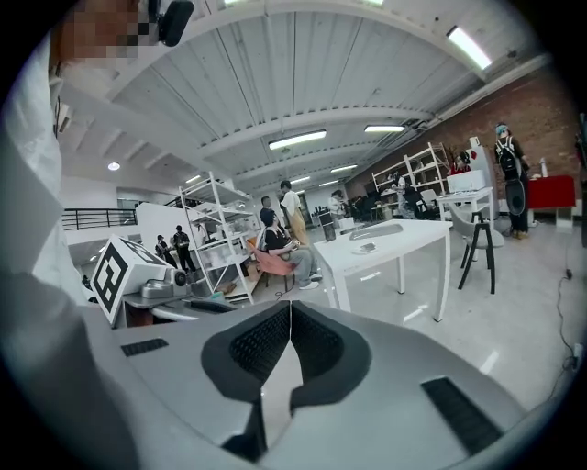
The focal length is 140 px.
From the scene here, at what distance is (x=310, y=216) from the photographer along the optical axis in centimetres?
603.0

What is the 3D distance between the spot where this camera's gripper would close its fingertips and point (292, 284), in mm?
2253

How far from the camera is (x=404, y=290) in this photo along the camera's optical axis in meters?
1.146

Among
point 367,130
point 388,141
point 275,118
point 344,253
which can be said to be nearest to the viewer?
point 344,253

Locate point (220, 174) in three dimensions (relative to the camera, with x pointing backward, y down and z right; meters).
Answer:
(-3.207, -1.480, -1.874)

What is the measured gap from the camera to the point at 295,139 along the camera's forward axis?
2.475 m

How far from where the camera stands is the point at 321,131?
2387mm

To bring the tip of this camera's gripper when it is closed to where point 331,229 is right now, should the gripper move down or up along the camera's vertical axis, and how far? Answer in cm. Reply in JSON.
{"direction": "up", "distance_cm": 7.0}

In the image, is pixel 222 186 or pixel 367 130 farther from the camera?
pixel 367 130

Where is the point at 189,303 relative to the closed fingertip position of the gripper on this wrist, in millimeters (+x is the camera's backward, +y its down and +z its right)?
(-28, 33, -118)

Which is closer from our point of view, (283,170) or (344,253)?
(344,253)

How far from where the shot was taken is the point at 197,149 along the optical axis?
2203mm

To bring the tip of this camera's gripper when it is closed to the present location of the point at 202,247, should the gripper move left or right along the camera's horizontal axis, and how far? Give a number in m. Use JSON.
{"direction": "left", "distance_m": 1.347}

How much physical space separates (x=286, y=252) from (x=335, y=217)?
222.0 centimetres

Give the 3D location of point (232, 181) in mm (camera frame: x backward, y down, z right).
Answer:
(-3737, -1484, -1768)

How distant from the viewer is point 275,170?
4.628m

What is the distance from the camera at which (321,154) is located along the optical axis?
4.167m

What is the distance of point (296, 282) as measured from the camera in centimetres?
222.9

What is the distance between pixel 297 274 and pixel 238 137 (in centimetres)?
267.6

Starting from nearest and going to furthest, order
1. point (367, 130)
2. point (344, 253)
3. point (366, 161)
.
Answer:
point (344, 253), point (367, 130), point (366, 161)

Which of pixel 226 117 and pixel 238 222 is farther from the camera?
pixel 238 222

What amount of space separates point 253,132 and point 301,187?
3753mm

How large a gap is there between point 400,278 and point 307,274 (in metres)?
1.251

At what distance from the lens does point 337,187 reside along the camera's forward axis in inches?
234.81

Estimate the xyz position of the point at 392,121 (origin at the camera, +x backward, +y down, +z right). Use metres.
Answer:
(-2.615, -2.926, 2.624)

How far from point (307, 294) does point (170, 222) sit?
6.577m

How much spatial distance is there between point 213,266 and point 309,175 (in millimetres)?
5026
